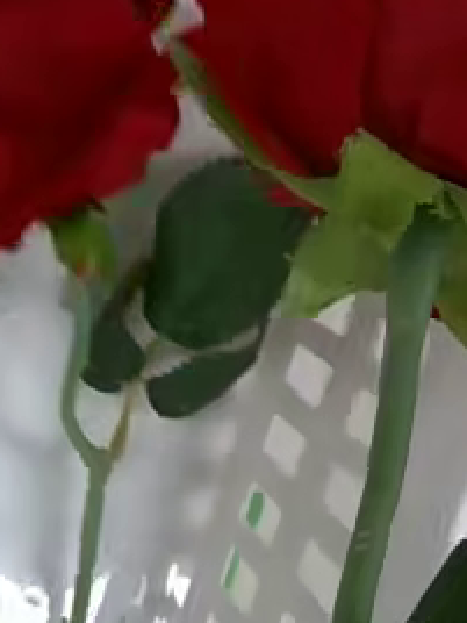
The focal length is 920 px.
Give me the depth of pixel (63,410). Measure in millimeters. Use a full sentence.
The camera is separated from pixel (63,410) by 308 millimeters.
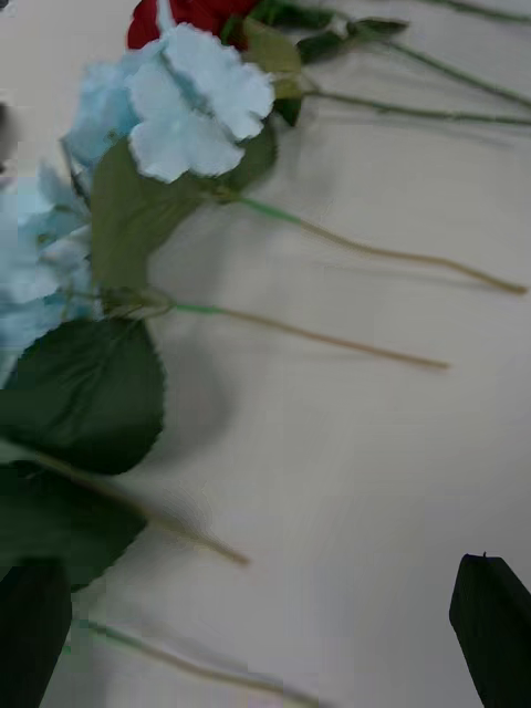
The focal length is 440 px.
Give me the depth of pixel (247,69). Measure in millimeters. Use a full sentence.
The camera is separated from pixel (247,69) by 223 millimeters.
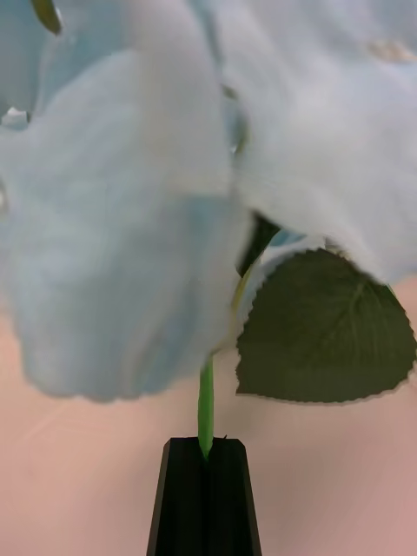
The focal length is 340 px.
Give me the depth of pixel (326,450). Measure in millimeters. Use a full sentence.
The camera is separated from pixel (326,450) by 239 millimeters.
